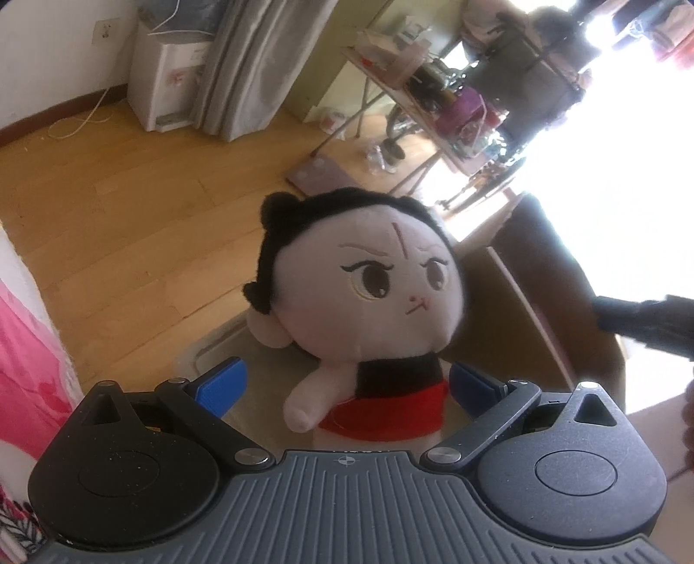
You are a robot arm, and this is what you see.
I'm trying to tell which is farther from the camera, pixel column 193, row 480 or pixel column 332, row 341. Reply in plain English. Pixel column 332, row 341, by depth.
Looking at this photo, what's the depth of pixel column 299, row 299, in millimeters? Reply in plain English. Pixel column 299, row 299 sits about 184 mm away.
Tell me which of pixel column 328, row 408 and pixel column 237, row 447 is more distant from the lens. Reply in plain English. Pixel column 328, row 408 is the farther one.
